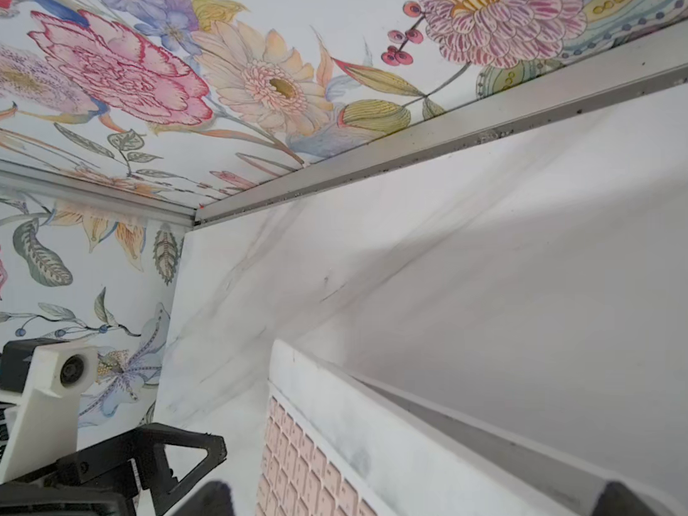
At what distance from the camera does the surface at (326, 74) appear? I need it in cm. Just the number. 30.5
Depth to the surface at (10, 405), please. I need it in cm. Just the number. 31.2
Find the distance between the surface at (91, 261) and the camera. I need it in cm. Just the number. 78.6
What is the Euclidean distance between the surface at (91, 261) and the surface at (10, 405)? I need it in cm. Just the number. 52.1
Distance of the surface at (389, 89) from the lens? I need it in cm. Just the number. 30.1
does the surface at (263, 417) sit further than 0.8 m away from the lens no
